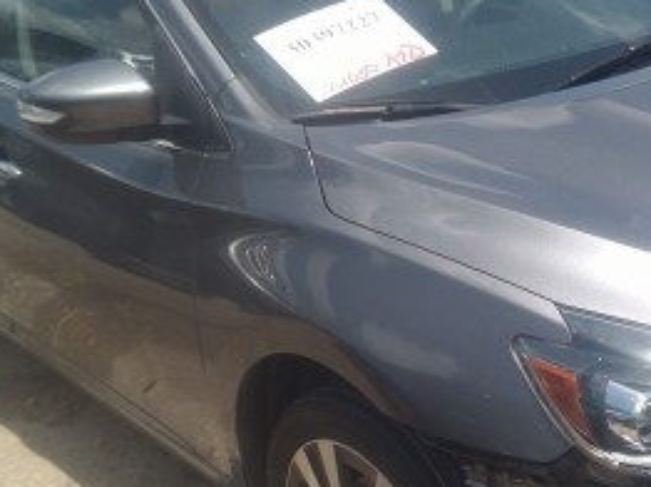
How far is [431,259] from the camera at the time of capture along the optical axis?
200cm

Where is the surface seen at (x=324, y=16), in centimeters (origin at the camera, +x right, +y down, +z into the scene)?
(0, -49, 263)

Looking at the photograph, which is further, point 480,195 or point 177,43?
point 177,43

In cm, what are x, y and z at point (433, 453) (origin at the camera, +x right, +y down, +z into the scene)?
(18, 36, 198)

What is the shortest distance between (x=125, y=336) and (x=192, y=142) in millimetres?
636

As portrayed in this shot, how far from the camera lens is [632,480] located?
1.69 m

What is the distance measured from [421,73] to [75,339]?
127cm

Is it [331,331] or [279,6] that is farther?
[279,6]

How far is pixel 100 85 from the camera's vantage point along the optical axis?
8.20ft

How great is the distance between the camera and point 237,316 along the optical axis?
240 cm

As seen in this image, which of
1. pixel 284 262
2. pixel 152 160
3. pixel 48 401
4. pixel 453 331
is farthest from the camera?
pixel 48 401

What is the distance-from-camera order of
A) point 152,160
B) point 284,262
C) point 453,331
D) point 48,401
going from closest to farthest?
point 453,331 < point 284,262 < point 152,160 < point 48,401

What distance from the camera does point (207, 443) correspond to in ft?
9.06

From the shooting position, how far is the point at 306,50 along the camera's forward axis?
2.55 meters

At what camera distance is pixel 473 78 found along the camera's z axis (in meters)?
2.55

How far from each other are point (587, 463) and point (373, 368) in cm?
45

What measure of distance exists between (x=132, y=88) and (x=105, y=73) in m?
0.07

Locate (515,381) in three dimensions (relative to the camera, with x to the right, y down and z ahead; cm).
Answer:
(30, 22, 181)

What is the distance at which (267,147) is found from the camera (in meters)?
2.37

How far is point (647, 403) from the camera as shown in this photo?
5.61 feet

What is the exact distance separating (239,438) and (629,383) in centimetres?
110

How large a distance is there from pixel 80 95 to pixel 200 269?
1.37 feet

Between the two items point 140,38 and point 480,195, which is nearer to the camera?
point 480,195
